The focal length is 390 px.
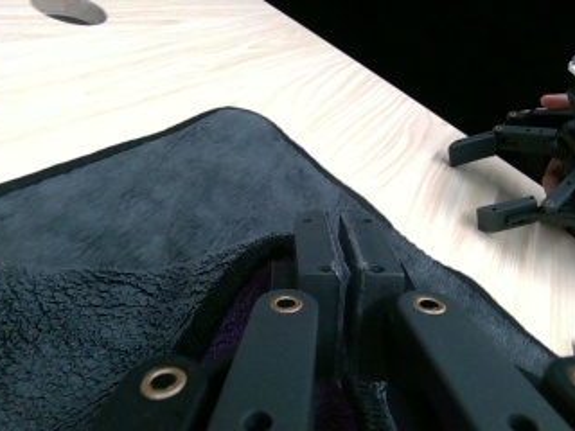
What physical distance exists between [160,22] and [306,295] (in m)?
0.340

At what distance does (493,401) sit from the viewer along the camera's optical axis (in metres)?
0.049

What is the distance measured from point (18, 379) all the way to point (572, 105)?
1.211 feet

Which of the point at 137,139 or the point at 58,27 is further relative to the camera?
the point at 58,27

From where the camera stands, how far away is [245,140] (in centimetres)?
25.5

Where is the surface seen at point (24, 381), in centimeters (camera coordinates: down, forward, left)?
(5.4, 12.8, 8.5)

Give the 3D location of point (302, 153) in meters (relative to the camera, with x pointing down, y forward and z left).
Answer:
(-0.043, 0.271, -0.011)

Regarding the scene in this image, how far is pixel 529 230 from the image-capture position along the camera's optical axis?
1.091 feet

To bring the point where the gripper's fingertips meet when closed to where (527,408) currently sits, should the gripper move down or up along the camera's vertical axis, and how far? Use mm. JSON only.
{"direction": "down", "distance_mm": 16}

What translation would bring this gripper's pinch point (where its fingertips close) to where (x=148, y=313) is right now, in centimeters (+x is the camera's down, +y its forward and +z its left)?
(3.0, 3.7, 6.6)

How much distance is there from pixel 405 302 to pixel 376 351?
0.017 meters

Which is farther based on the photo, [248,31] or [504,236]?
[248,31]

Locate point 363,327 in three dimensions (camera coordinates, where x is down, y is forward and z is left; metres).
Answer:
(0.023, 0.081, -0.016)

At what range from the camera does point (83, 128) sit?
217 mm

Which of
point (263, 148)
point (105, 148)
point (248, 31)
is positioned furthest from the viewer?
point (248, 31)

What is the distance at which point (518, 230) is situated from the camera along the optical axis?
1.067ft

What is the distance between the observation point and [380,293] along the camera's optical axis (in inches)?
3.12

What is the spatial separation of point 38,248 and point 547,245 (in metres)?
0.365

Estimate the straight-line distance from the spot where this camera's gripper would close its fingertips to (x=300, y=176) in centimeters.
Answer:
14.3

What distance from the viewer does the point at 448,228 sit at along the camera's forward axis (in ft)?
0.945

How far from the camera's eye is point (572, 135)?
11.65 inches

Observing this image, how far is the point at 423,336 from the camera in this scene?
0.062 metres

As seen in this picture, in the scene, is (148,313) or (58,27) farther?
(58,27)

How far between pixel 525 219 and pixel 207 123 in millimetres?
238

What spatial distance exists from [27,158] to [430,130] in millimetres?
350

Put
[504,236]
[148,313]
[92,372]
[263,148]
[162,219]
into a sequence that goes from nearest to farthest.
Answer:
[92,372], [148,313], [162,219], [263,148], [504,236]

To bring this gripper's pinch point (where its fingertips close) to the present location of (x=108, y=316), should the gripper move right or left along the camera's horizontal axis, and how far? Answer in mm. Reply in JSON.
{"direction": "left", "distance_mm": 80}
